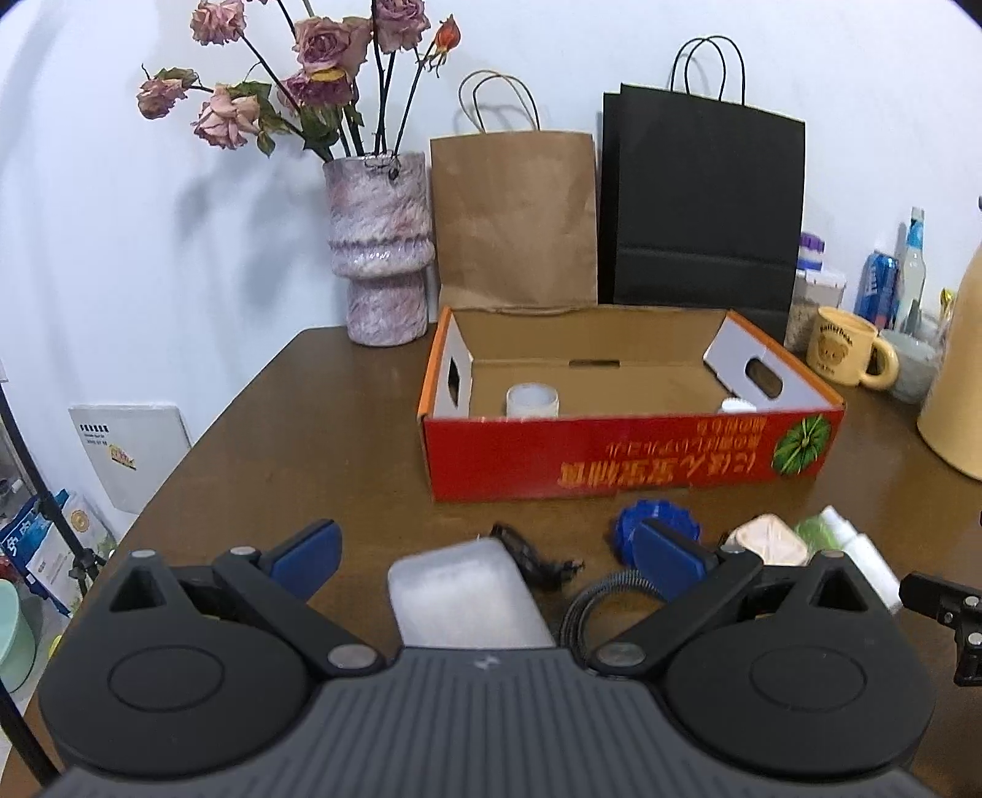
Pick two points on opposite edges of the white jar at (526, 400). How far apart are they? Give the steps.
Actual span ≈ 4.7 cm
Endpoints: (505, 400), (559, 400)
Apparent span = 559 − 505 = 54 px
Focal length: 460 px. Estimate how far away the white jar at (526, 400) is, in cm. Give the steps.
Depth = focal length × actual span / apparent span = 460 × 4.7 / 54 = 40.0 cm
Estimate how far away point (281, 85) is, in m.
0.401
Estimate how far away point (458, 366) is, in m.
0.438
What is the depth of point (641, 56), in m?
0.460
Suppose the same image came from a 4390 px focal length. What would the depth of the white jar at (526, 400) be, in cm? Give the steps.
Depth = focal length × actual span / apparent span = 4390 × 4.7 / 54 = 382.1 cm
